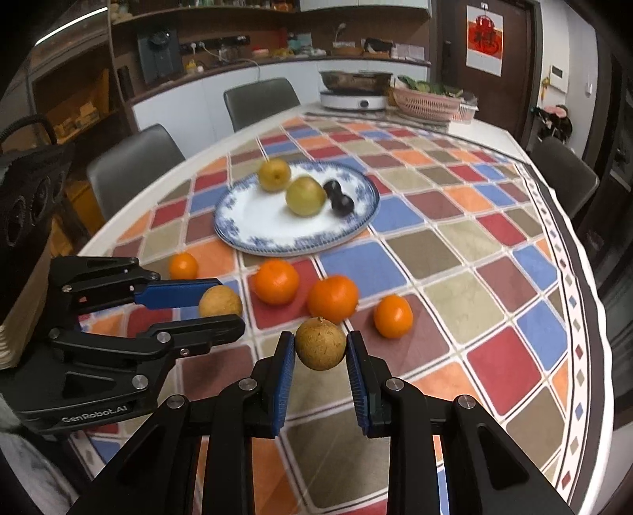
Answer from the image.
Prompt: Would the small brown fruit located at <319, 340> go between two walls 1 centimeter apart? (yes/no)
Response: No.

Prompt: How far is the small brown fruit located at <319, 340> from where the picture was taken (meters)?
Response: 0.110 meters from the camera.

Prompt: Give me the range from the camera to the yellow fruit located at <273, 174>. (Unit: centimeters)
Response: The camera is 31.0 centimeters from the yellow fruit located at <273, 174>.

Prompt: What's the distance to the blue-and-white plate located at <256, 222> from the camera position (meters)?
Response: It's roughly 0.291 meters from the lens.

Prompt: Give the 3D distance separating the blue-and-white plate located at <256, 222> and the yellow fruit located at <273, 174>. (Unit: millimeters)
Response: Somewhere around 76 millimeters.

